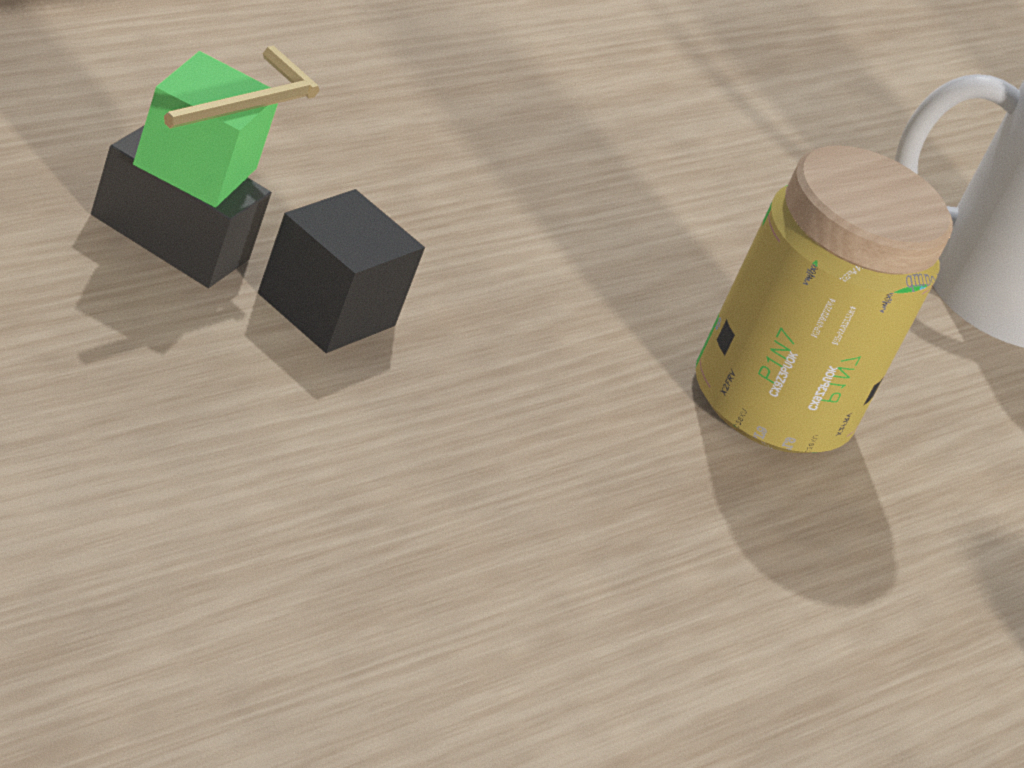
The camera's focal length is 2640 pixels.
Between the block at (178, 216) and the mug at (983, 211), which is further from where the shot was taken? the mug
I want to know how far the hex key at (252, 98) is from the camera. 37.2 inches
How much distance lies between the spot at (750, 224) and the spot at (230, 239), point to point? 10.5 inches
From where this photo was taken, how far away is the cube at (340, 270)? 37.4 inches
